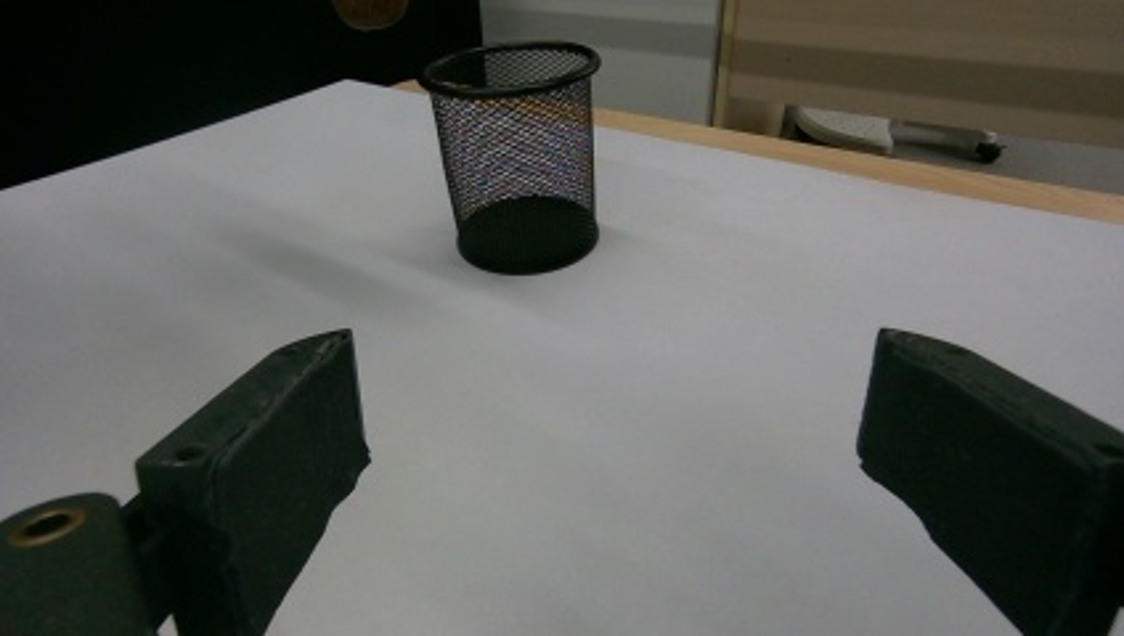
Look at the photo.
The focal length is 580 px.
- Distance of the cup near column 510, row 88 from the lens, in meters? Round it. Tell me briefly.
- Its depth is about 0.25 metres.
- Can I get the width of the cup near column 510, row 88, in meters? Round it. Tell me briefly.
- About 0.08 metres, judging by the image.
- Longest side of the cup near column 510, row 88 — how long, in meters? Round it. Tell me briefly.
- around 0.13 metres
